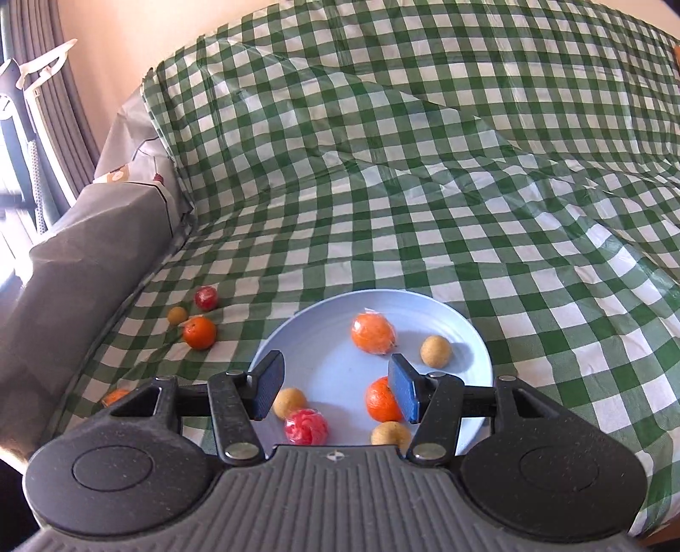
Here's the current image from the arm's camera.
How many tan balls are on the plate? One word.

Three

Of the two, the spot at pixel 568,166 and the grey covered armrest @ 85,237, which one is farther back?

spot at pixel 568,166

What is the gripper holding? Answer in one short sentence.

The gripper is not holding anything.

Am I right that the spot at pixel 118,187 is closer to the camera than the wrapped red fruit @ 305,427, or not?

no

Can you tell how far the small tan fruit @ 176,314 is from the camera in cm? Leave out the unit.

37.3

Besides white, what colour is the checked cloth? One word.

Green

